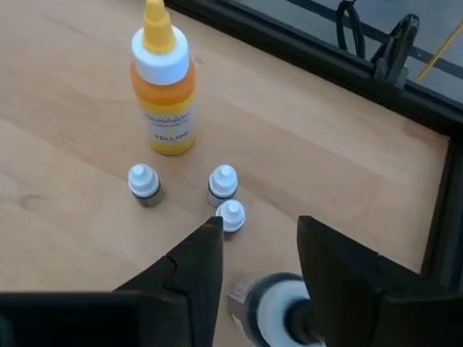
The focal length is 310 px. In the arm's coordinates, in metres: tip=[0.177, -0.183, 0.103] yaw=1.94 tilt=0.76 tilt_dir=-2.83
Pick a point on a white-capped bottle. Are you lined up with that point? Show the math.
White-capped bottle: at (272, 307)
Where the gripper would land, going straight down: (236, 265)
Error right in the image ≈ 0.006 m
Error up in the image ≈ -0.026 m
Image right, in the arm's axes = (cos(yaw), sin(yaw)) = (cos(1.94), sin(1.94)) = (-0.361, 0.933)
Image up, in the arm's axes = (-sin(yaw), cos(yaw)) = (-0.933, -0.361)
Move = error right × image right + error up × image up = 0.006 × (-0.361, 0.933) + (-0.026) × (-0.933, -0.361) = (0.022, 0.015) m
Goal = tip + move = (0.177, -0.183) + (0.022, 0.015) = (0.199, -0.168) m
Distance to move = √(0.022² + 0.015²) = 0.027 m
Lined up (within 0.02 m)? 0.027 ≥ 0.02, so no
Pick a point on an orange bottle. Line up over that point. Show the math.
Orange bottle: at (163, 90)
Where the gripper would land, going straight down: (236, 265)
Error right in the image ≈ -0.043 m
Error up in the image ≈ 0.077 m
Image right, in the arm's axes = (cos(yaw), sin(yaw)) = (cos(1.94), sin(1.94)) = (-0.361, 0.933)
Image up, in the arm's axes = (-sin(yaw), cos(yaw)) = (-0.933, -0.361)
Move = error right × image right + error up × image up = -0.043 × (-0.361, 0.933) + 0.077 × (-0.933, -0.361) = (-0.056, -0.068) m
Goal = tip + move = (0.177, -0.183) + (-0.056, -0.068) = (0.121, -0.251) m
Distance to move = √((-0.056)² + (-0.068)²) = 0.088 m
Lined up before the move (within 0.02 m)? 0.088 ≥ 0.02, so no
